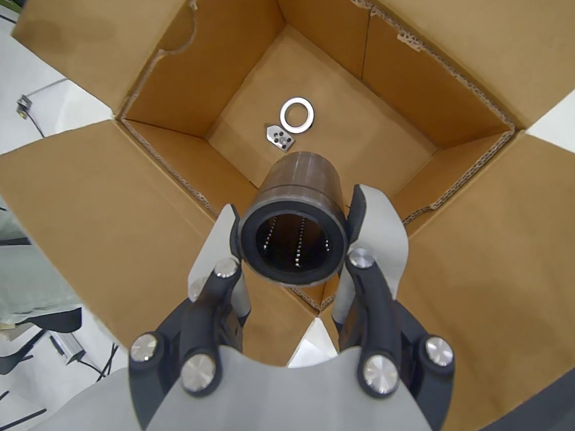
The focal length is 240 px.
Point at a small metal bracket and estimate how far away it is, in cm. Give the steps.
Position in the image: (278, 137)
Edge pixels: (266, 128), (291, 146)
Size in the image = √((291 − 266)² + (146 − 128)²) = 31 px
Actual size ≈ 4.5 cm
Depth = focal length × actual size ÷ size in the image = 240 × 4.5 ÷ 31 = 34.8 cm
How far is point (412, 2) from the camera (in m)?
0.17
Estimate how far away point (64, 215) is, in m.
0.18
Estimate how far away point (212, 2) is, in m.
0.24
